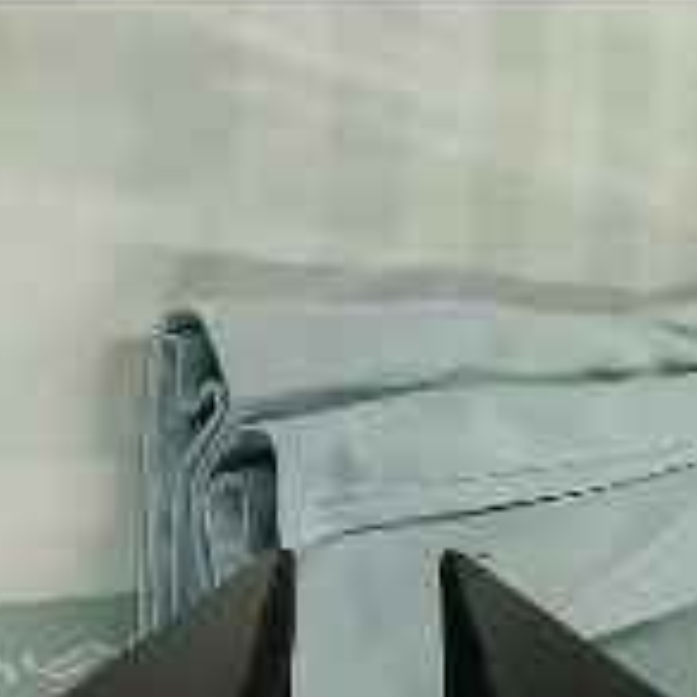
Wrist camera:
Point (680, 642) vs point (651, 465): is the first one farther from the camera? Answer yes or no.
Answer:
yes
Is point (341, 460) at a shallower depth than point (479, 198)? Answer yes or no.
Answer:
yes
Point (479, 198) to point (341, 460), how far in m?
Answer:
0.13
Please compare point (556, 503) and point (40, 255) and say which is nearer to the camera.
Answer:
point (40, 255)
